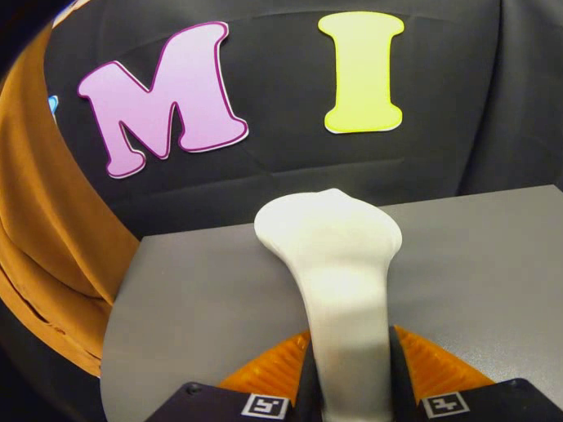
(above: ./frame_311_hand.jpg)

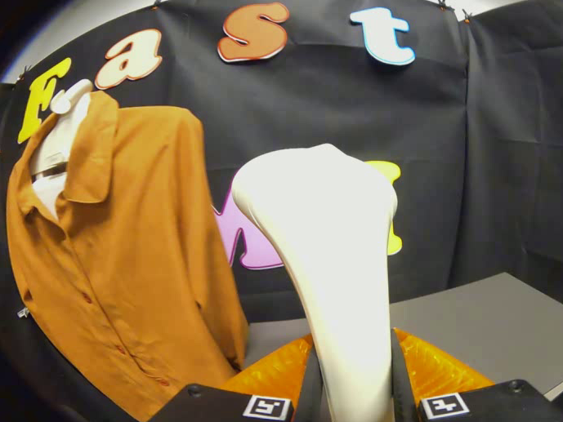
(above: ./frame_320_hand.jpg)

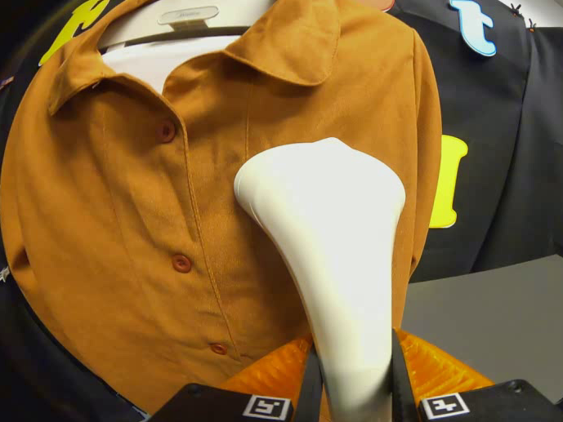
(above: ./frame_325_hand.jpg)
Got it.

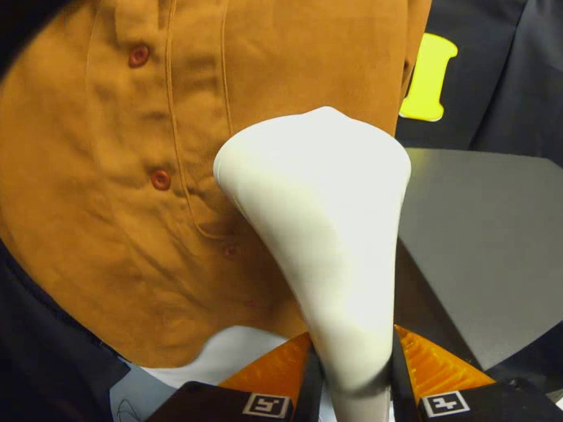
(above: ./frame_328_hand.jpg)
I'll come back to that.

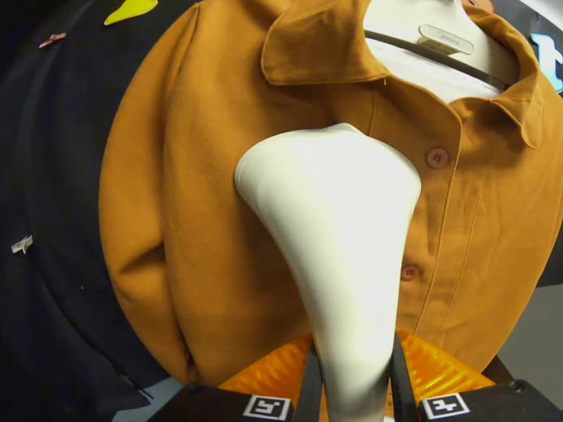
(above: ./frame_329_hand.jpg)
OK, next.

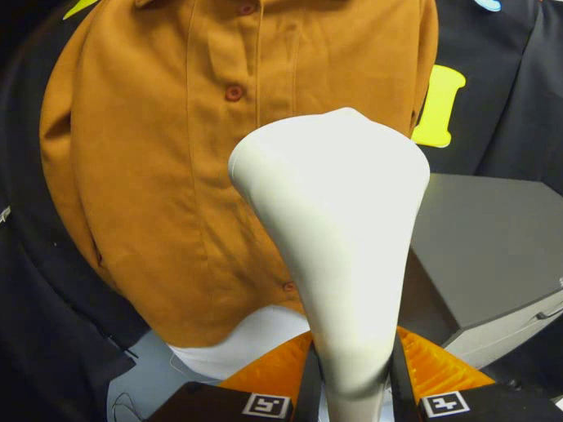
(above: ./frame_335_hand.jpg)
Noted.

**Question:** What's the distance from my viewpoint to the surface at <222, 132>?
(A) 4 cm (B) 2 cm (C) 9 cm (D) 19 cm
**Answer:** D

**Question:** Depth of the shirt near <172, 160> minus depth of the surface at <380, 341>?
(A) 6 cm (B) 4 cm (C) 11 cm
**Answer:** C

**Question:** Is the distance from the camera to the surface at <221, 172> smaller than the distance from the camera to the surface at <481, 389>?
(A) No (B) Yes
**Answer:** A

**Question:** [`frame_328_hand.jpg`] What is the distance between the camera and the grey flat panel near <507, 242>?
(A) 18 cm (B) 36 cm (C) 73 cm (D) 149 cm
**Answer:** A

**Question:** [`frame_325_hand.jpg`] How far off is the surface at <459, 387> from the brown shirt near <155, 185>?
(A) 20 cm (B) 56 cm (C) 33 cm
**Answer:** A

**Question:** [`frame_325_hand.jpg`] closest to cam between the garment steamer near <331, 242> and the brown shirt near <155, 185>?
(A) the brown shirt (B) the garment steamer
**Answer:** B

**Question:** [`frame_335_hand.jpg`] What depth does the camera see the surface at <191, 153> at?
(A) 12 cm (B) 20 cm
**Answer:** B

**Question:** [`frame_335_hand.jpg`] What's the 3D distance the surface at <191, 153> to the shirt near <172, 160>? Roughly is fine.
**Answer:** 2 cm

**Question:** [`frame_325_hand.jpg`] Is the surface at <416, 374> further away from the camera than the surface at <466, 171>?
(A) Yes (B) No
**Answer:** B

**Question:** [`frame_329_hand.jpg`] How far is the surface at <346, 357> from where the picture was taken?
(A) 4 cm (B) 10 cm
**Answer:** B

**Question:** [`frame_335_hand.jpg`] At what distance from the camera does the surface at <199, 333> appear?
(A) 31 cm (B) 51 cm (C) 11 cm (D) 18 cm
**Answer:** A

